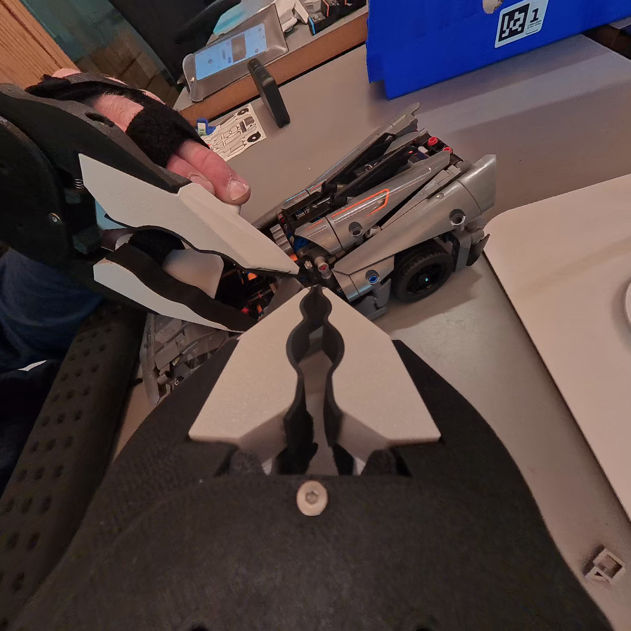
Find the depth of the spot at pixel (211,264).
[a] 19 cm
[b] 3 cm
[c] 6 cm
[d] 11 cm
Answer:
[a]
what depth is the spot at pixel (98,436) at
[a] 11 cm
[b] 22 cm
Answer:
[b]
Say the depth of the spot at pixel (546,411).
[a] 26 cm
[b] 14 cm
[c] 8 cm
Answer:
[b]
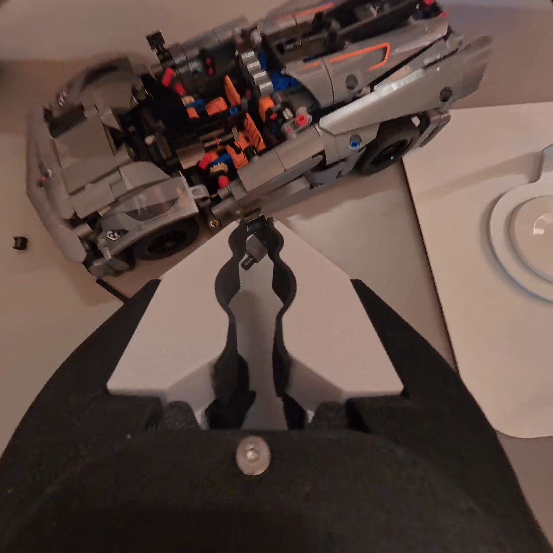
Find the depth of the spot at pixel (355,178).
[a] 45 cm
[b] 31 cm
[c] 22 cm
Answer:
[c]
what depth is the spot at pixel (275,174) at
[a] 9 cm
[b] 5 cm
[c] 3 cm
[d] 16 cm
Answer:
[d]
Say the depth of the spot at pixel (261,320).
[a] 41 cm
[b] 4 cm
[c] 9 cm
[d] 20 cm
Answer:
[d]
